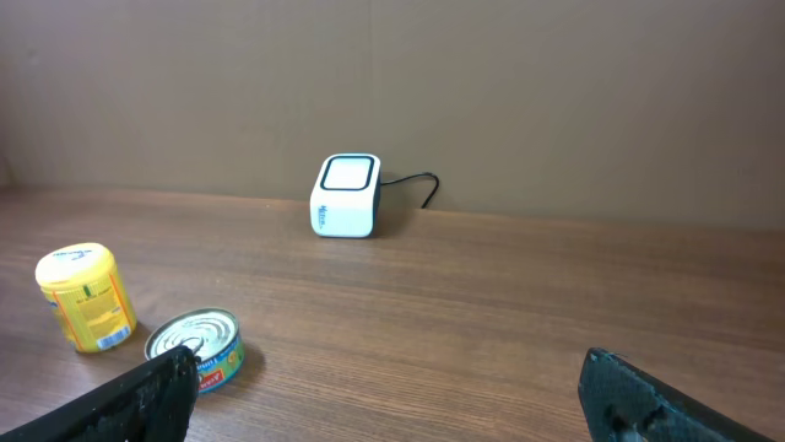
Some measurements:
What gripper opening do I need for the white scanner at (345, 195)? Report lengths in centimetres. Round it.
9

If you stretched a string from the tin can at (202, 330) straight to the white scanner at (345, 195), how long would it be? Report lengths in centimetres. Round it.
26

